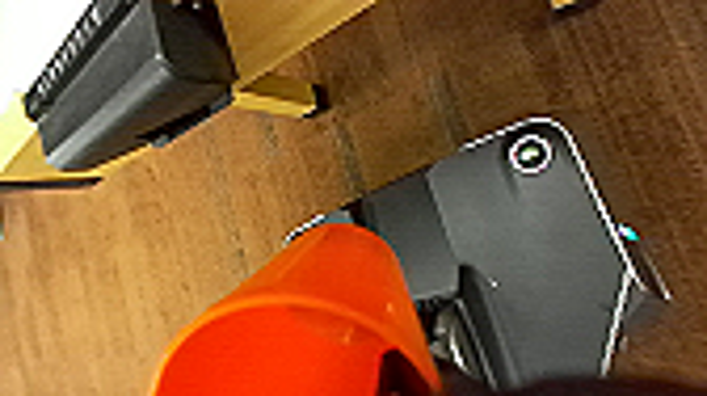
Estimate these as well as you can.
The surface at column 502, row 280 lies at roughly 58.5 cm from the camera.
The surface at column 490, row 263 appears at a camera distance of 59.7 cm.
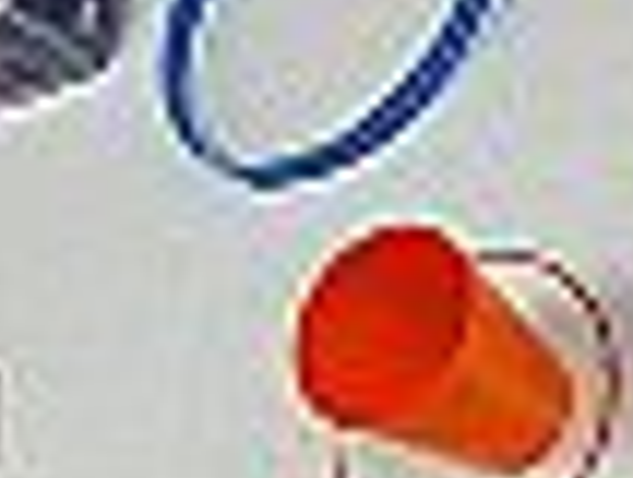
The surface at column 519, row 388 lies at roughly 33.9 cm from the camera.
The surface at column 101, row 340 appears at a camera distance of 56.2 cm.
